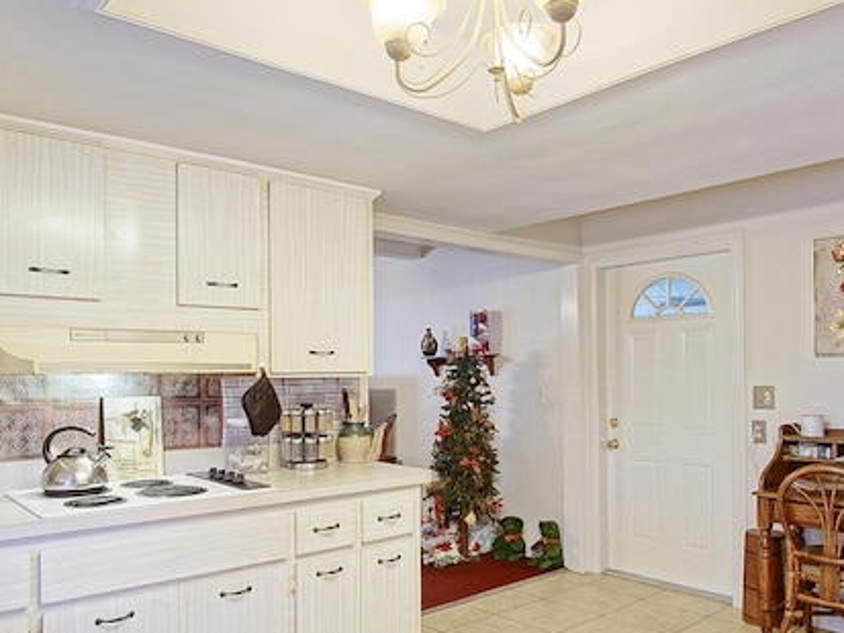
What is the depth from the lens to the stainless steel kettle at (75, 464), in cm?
248.8
